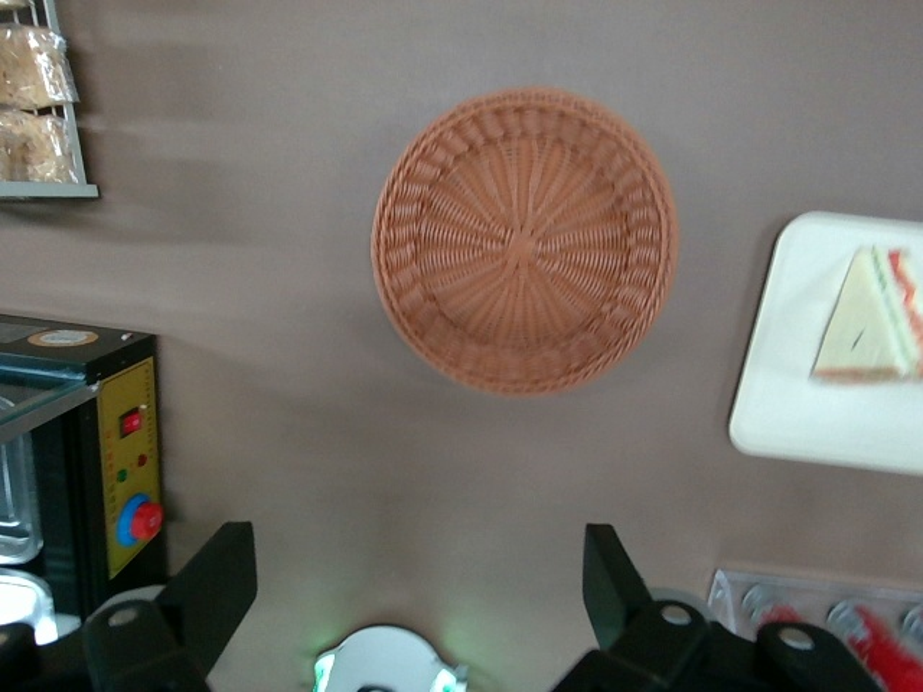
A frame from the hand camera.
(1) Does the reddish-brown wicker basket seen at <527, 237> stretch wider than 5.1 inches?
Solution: Yes
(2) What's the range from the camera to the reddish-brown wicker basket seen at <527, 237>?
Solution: 22.5 inches
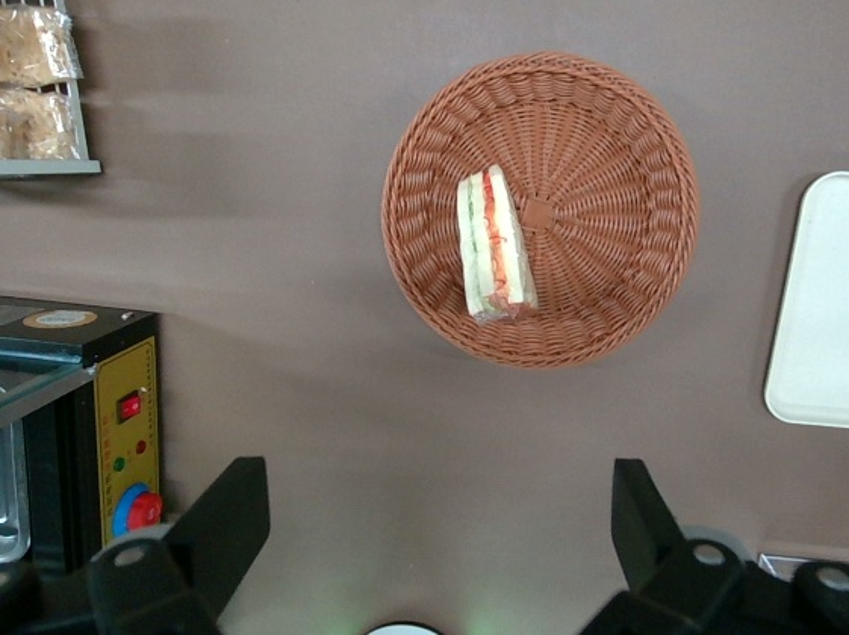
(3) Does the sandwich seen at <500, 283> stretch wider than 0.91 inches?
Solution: Yes
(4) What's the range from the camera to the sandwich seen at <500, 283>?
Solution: 19.5 inches
